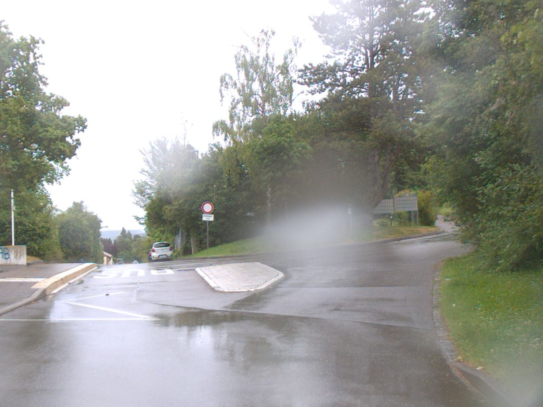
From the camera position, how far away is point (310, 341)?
27.4 ft

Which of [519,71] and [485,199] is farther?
[485,199]

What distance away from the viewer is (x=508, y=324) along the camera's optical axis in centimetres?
827

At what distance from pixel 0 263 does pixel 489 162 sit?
12612 millimetres

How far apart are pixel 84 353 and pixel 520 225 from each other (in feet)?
26.4

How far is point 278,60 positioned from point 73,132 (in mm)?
13343

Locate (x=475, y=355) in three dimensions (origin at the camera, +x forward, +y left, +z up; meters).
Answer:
(7.30, -2.04, -1.46)

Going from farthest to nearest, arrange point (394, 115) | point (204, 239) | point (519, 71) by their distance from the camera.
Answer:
point (204, 239) → point (394, 115) → point (519, 71)

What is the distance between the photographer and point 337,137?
3694cm

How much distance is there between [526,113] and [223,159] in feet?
90.7

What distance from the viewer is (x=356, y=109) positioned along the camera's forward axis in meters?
39.9

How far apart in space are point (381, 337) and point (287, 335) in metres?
1.12

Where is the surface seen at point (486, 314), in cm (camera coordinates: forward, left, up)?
(950, -280, -138)

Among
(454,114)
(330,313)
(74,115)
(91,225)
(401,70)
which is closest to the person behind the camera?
(330,313)

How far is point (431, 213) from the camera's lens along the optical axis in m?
43.4

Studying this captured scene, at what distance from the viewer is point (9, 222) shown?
25.8 meters

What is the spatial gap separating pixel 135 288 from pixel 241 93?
82.9ft

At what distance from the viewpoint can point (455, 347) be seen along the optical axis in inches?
317

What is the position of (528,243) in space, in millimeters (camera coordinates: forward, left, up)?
(12127, -4237, -639)

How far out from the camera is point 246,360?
286 inches

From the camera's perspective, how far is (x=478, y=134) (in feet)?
52.2

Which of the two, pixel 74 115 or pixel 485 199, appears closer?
pixel 485 199

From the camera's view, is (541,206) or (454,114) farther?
(454,114)
